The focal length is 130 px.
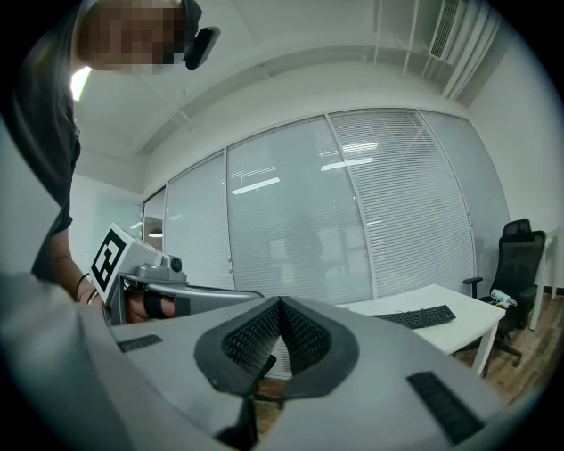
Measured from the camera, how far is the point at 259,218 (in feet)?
3.42

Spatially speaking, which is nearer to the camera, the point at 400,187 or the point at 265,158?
the point at 400,187

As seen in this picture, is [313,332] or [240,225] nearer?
[313,332]

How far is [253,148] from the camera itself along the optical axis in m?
1.17

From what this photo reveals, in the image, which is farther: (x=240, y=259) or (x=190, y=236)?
(x=190, y=236)

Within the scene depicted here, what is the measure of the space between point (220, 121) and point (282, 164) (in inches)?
46.10

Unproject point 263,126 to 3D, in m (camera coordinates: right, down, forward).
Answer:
(-0.190, -0.999, 1.172)

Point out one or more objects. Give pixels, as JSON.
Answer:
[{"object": "thin dark band", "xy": [79, 281]}]

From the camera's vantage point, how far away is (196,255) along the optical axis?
1.18 metres

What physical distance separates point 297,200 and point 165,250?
1.67 metres

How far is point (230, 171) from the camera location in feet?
3.95

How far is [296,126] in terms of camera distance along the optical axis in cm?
108.8

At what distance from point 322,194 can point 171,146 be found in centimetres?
248.5

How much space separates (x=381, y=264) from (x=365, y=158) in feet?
2.62

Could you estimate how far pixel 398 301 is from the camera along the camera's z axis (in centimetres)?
57.7

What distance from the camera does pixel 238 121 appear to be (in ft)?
4.21

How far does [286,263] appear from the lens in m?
0.94

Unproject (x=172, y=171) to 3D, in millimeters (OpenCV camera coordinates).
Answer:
(-1526, -755, 1507)
